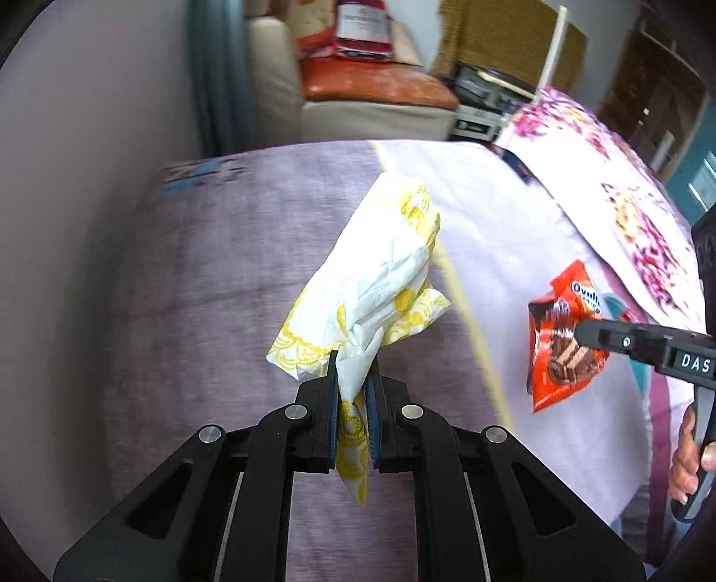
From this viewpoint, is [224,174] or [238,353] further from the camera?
[224,174]

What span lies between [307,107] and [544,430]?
1.04m

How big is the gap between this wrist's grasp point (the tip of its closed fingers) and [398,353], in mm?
85

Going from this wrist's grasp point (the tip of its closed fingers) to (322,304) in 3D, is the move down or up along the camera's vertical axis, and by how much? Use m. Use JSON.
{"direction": "up", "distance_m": 0.029}

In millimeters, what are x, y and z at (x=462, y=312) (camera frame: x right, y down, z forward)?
(99, 19, 229)

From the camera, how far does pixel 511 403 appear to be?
18.9cm

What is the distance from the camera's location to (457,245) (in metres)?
0.27

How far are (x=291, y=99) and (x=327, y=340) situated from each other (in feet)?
3.15

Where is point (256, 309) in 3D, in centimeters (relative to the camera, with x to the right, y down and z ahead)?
(-7.6, 1.4, 21.2)

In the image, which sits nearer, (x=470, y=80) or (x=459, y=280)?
(x=459, y=280)

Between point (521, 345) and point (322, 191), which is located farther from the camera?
point (322, 191)

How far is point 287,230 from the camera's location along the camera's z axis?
257 millimetres

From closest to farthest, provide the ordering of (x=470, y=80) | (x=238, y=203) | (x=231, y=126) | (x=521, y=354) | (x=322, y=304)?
1. (x=322, y=304)
2. (x=521, y=354)
3. (x=238, y=203)
4. (x=231, y=126)
5. (x=470, y=80)

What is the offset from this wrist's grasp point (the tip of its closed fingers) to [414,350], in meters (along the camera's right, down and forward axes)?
(0.050, 0.011, 0.078)

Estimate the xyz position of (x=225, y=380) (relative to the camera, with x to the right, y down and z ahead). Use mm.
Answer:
(-92, 65, 179)

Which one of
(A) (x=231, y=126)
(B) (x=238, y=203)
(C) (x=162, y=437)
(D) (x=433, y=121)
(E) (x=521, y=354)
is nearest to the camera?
(C) (x=162, y=437)

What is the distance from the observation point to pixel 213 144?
0.82 m

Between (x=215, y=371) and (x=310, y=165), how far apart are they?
0.26 metres

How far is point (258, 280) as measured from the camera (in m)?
0.23

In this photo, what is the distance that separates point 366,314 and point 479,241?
0.23 m

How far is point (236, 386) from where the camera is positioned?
0.586 feet

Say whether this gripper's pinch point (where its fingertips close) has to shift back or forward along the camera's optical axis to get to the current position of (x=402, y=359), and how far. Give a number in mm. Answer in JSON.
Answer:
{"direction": "forward", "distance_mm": 72}

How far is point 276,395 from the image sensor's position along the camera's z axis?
7.08 inches

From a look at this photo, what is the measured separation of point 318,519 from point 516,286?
0.909 feet

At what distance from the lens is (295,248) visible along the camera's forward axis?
0.25 m

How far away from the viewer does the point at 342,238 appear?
13.1 cm

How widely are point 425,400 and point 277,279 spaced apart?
0.15 metres
